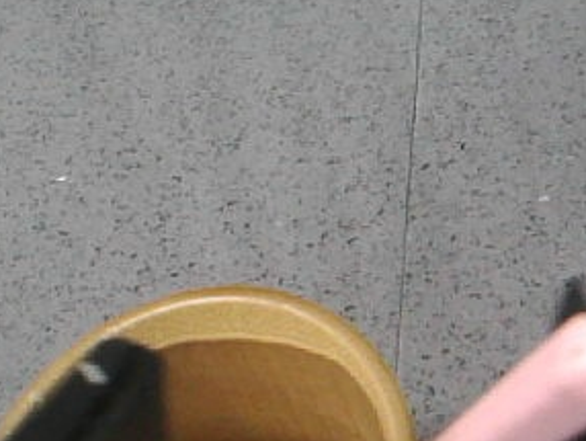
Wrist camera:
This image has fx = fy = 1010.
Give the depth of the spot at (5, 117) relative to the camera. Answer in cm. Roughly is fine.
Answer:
48
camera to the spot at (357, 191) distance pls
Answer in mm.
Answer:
392
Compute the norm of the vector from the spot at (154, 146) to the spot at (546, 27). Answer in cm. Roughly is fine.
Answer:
18
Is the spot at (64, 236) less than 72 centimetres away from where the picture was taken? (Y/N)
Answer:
Y
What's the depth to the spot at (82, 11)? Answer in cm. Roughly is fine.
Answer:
53
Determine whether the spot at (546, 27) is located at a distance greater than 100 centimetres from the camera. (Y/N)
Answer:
N
